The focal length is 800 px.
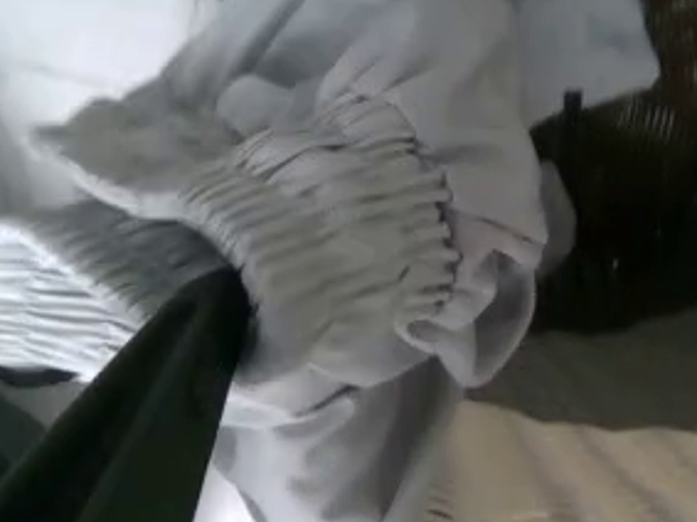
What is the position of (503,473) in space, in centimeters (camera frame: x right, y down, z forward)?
(5.6, 7.7, 28.2)

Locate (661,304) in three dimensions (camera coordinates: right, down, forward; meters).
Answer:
(0.218, 0.029, 0.530)

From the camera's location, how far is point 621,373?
1.397ft

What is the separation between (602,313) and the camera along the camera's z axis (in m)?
0.54

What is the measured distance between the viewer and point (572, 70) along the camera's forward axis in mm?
616

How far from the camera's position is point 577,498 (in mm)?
268

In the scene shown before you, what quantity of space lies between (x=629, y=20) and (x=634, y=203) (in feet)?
0.48

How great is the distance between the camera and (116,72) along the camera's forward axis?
0.60 m

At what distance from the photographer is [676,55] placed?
0.63m

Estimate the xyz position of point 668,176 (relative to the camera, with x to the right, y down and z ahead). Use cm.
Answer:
(26.7, -7.2, 63.8)

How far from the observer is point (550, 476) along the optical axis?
285mm

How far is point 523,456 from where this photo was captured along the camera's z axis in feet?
0.98

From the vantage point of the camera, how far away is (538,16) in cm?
60.6

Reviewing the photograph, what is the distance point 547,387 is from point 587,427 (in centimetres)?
5.6
